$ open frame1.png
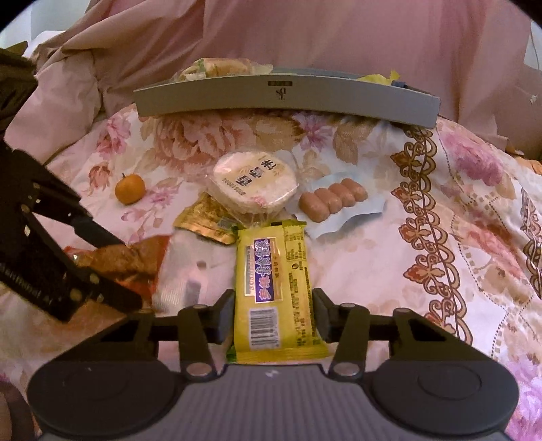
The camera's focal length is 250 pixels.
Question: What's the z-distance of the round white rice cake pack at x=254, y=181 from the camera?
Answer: 203 mm

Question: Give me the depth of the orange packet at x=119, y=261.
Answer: 160 mm

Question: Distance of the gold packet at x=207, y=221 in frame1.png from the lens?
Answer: 215 mm

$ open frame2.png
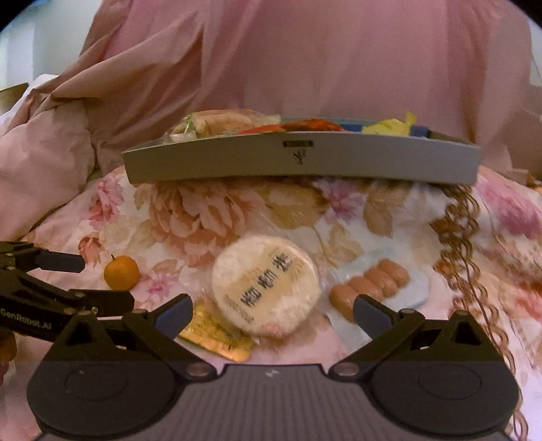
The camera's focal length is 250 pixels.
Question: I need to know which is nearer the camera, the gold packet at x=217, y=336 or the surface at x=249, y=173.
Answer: the gold packet at x=217, y=336

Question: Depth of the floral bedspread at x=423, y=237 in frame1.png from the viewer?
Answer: 196 mm

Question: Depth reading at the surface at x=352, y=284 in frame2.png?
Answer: 176 mm

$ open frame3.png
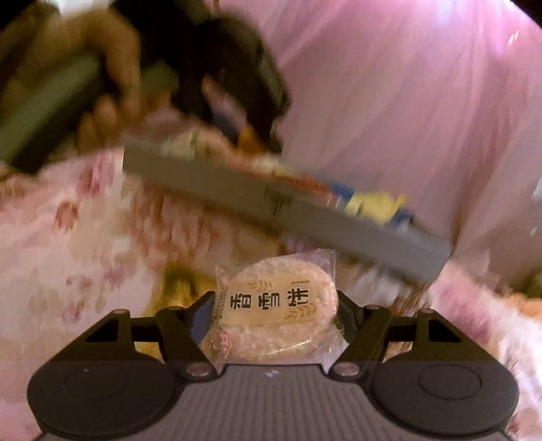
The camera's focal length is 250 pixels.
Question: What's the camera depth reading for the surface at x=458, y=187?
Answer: 461 mm

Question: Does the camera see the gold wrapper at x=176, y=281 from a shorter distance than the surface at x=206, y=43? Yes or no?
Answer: no

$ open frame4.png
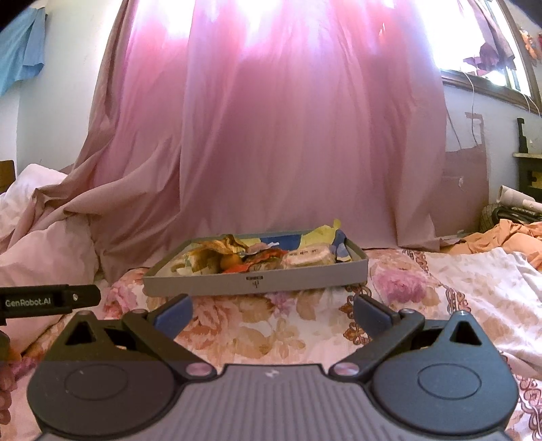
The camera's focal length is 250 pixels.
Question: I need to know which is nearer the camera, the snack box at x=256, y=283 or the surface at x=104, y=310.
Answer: the snack box at x=256, y=283

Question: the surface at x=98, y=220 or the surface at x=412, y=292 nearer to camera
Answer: the surface at x=412, y=292

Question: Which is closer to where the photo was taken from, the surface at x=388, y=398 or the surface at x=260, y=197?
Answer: the surface at x=388, y=398

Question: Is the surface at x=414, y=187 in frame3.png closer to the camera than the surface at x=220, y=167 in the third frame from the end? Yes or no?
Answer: no

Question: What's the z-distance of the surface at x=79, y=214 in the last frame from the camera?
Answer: 446 mm

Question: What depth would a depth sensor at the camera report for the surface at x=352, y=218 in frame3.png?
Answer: 197 mm

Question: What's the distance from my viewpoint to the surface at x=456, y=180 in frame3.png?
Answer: 456 mm

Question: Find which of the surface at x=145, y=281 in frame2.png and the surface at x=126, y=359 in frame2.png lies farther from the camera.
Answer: the surface at x=145, y=281 in frame2.png

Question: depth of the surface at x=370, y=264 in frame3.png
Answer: 216 mm

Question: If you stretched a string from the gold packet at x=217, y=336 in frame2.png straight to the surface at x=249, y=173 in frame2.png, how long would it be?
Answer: 132 mm

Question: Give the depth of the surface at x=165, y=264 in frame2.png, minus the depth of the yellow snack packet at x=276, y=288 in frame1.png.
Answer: 89 mm

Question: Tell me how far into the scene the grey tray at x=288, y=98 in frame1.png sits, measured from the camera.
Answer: 222 mm

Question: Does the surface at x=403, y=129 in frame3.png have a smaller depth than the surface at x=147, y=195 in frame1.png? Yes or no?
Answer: no

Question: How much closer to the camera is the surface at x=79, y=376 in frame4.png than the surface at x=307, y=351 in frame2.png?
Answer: 106 mm

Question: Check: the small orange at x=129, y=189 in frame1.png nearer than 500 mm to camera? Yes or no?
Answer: yes

